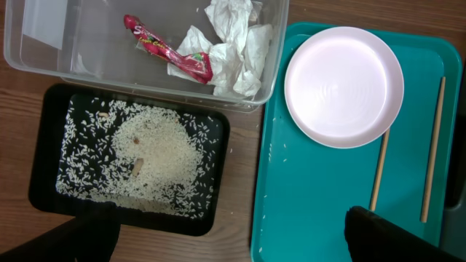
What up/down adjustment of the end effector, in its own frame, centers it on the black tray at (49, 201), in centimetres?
down 18.9
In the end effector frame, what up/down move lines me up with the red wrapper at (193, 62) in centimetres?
up 1.1
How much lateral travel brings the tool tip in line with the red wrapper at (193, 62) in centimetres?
left 5.9
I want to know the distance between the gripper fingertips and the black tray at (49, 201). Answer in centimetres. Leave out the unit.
40.8
